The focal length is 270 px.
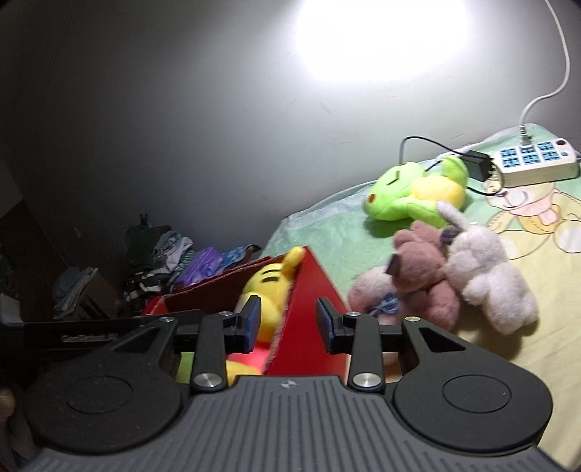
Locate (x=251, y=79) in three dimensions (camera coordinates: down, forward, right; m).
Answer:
(-0.397, 0.605, -0.098)

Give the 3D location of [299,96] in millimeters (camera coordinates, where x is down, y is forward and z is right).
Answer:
(-340, 601, 23)

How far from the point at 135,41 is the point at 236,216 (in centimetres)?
70.2

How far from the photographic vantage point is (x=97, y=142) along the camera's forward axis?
2.946ft

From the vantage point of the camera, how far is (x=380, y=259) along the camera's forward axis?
41.9cm

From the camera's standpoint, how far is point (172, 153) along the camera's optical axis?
817 mm

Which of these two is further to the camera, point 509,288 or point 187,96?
point 187,96

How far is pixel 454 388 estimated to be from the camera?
0.156 feet

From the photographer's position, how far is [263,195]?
2.643ft

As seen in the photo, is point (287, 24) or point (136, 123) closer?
point (287, 24)

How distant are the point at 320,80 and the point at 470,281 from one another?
543 mm

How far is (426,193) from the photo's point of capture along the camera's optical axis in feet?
1.245

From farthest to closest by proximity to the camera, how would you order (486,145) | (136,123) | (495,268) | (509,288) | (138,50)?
(136,123)
(138,50)
(486,145)
(495,268)
(509,288)

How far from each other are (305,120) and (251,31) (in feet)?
0.909

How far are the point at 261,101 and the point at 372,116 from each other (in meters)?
0.282

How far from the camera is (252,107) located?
651mm

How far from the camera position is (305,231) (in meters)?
0.645

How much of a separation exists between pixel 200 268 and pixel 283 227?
270 mm

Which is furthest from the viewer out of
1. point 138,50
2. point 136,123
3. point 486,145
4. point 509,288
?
point 136,123

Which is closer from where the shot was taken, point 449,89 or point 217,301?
point 217,301

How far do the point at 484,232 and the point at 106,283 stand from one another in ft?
4.704

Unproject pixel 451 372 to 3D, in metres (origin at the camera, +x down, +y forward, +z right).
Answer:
(0.034, 0.053, 0.041)

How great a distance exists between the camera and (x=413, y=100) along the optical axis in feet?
1.705
